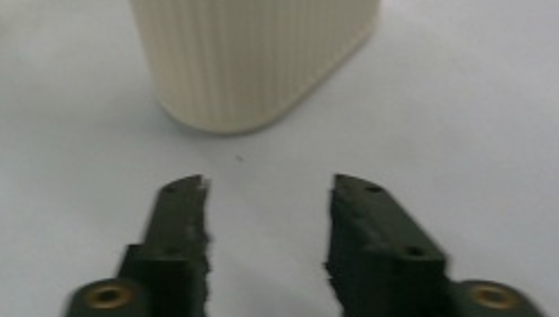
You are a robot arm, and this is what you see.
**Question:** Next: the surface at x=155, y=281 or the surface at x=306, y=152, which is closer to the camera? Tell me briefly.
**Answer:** Going with the surface at x=155, y=281.

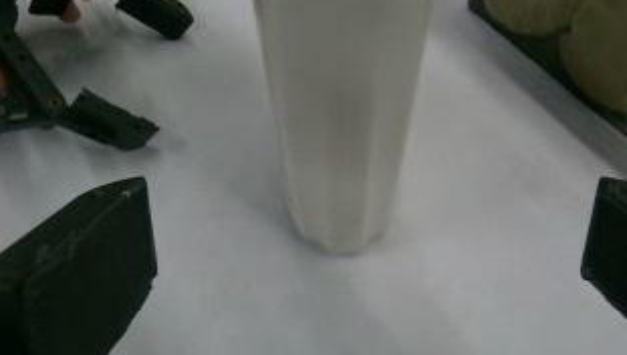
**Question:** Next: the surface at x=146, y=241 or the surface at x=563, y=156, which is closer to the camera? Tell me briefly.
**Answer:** Going with the surface at x=146, y=241.

